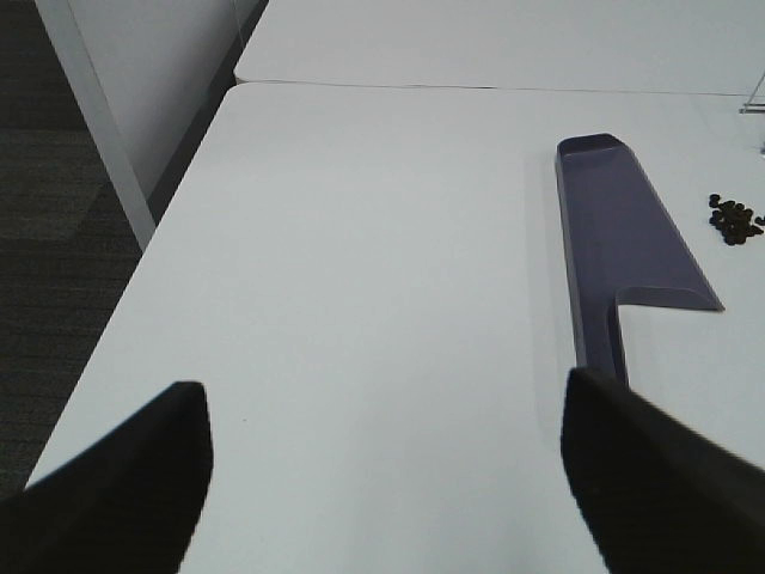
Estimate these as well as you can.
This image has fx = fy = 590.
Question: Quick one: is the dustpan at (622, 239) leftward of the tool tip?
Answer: No.

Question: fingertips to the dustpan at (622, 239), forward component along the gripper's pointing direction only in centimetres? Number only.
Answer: 37.5

